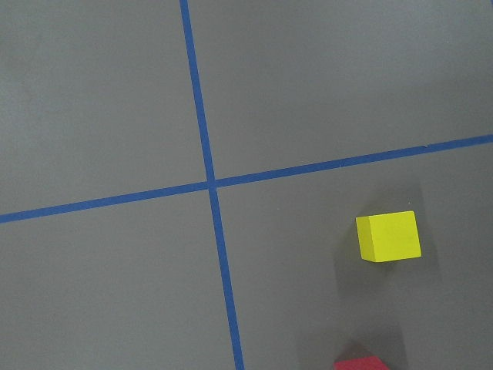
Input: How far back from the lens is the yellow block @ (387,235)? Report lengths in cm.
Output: approx. 37.8 centimetres
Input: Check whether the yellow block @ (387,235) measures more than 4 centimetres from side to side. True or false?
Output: true
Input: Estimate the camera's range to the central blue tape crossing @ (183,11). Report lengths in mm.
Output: approx. 460 millimetres
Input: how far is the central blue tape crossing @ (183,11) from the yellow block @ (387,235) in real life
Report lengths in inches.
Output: approx. 14.5 inches
